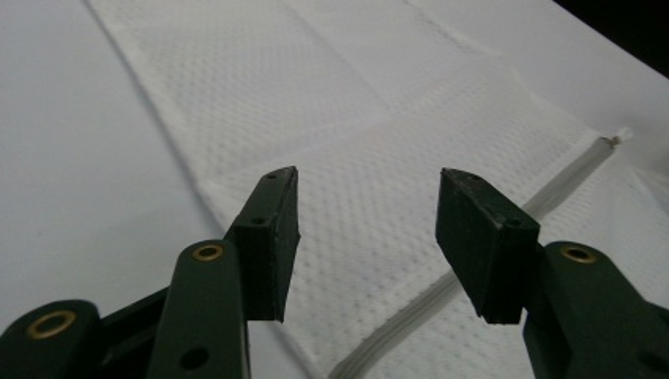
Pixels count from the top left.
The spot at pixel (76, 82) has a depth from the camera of 19.3 cm.
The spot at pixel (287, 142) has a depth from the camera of 20.7 cm.
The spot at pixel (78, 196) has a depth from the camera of 15.8 cm.
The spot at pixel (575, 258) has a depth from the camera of 6.8 cm.
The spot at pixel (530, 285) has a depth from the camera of 7.3 cm.
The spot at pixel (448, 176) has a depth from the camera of 9.7 cm.
